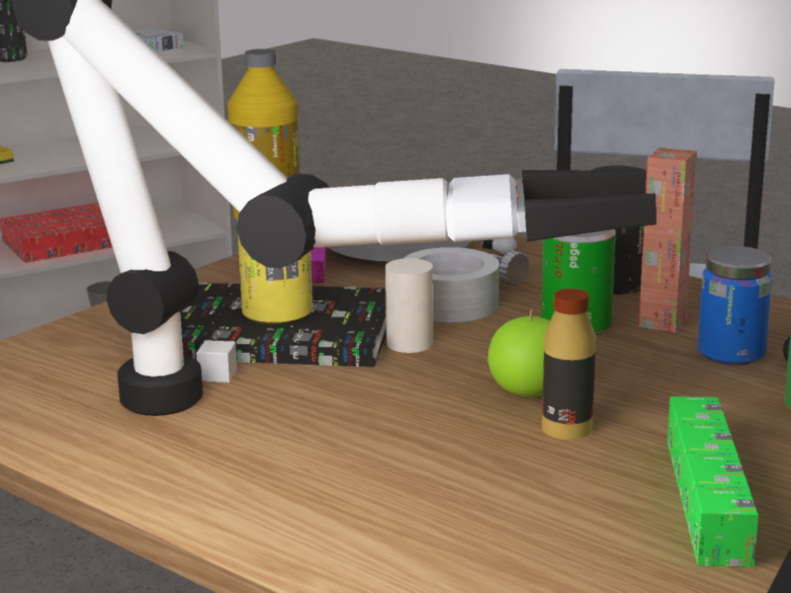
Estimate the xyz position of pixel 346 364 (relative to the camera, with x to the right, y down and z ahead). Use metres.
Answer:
(-0.049, 0.068, 1.424)

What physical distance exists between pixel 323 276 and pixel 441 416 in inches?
14.97

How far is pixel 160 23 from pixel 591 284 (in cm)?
207.9

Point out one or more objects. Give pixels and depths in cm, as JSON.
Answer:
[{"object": "cylinder", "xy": [409, 304], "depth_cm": 143.6}]

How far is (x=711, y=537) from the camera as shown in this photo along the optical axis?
1.058m

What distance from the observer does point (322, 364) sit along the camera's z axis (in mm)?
1427

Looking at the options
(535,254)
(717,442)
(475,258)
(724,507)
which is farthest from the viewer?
(535,254)

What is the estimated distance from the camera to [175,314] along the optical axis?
1314 mm

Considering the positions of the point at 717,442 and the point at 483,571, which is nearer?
the point at 483,571

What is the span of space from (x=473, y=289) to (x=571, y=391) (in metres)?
0.296

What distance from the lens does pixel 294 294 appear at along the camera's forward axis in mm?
1464

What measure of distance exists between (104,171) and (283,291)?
262 mm

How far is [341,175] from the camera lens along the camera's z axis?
5.220m

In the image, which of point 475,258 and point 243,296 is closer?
point 243,296

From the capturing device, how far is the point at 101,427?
130.2 cm

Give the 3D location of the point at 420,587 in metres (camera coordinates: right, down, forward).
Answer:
(0.018, 0.213, 1.045)

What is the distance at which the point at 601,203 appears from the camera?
41.95 inches

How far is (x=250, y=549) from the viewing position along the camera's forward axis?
3.606ft
